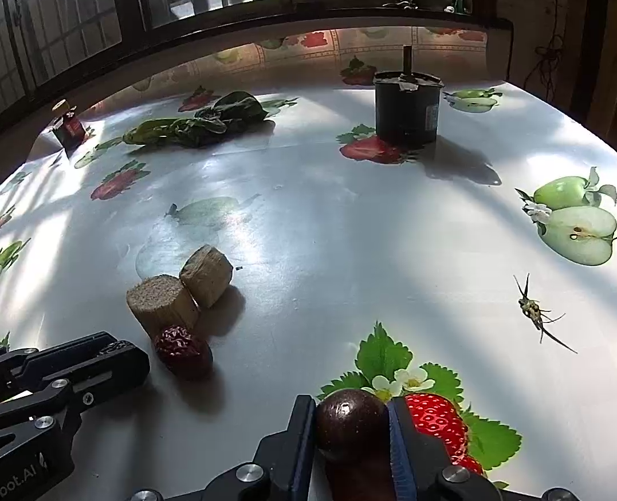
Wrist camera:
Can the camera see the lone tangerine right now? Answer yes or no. no
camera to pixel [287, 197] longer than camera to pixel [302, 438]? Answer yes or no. yes
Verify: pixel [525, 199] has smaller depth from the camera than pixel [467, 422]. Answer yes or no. no
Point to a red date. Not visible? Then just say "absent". [184, 350]
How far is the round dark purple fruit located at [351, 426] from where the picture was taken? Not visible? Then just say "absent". Approximately 0.098 metres.
